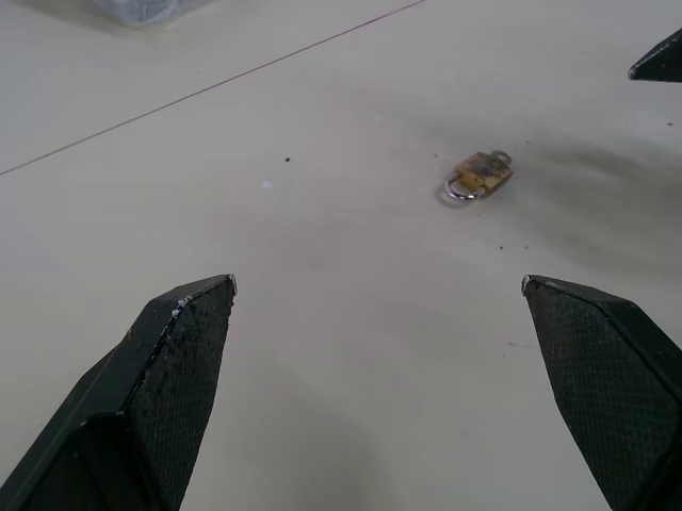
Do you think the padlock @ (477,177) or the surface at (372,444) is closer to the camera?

Should be the surface at (372,444).

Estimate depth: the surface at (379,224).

198 mm from the camera.

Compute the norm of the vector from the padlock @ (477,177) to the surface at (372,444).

approx 158 mm

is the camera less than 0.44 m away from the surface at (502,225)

Yes.

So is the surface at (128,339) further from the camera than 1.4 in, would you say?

Yes.

